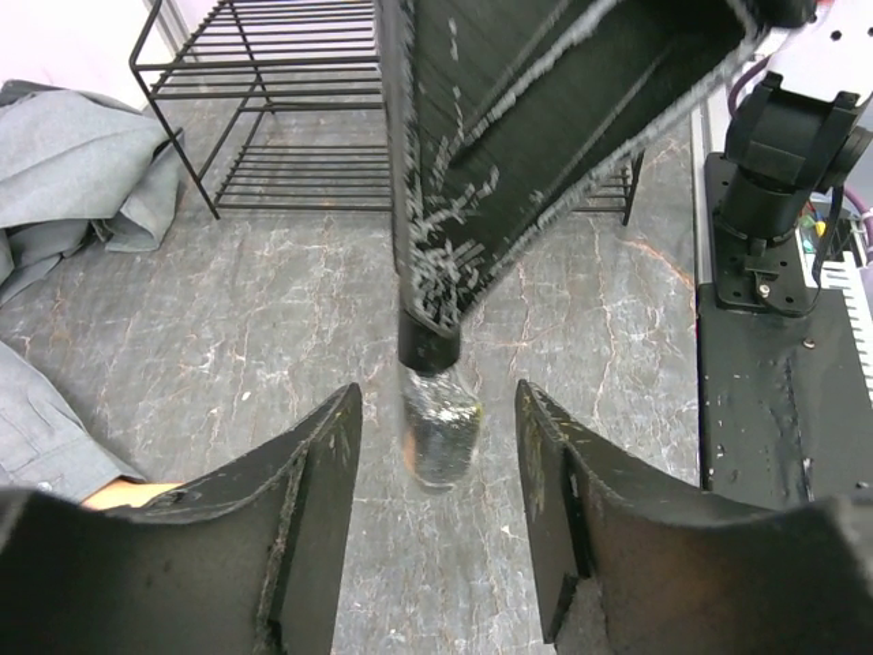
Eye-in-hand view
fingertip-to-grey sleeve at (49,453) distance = 0.359 metres
